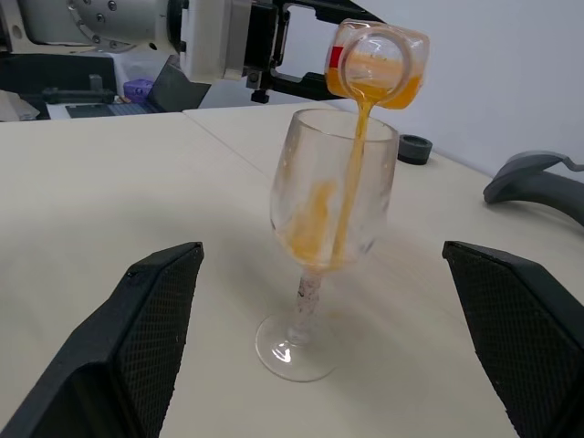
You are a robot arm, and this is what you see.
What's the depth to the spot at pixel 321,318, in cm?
30.1cm.
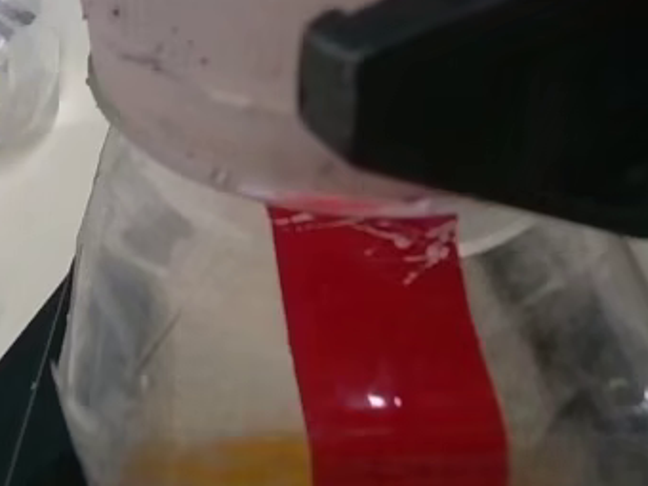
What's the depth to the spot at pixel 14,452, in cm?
6.0cm.
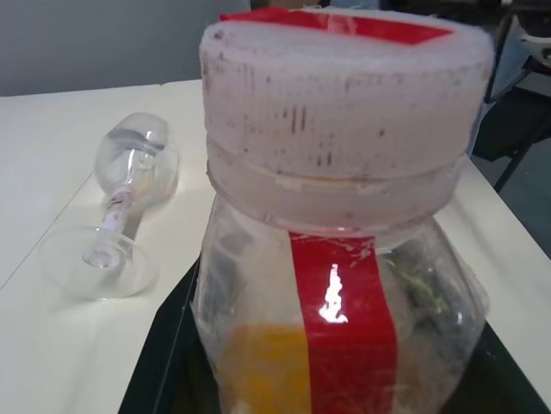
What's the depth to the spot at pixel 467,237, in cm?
27.3cm.
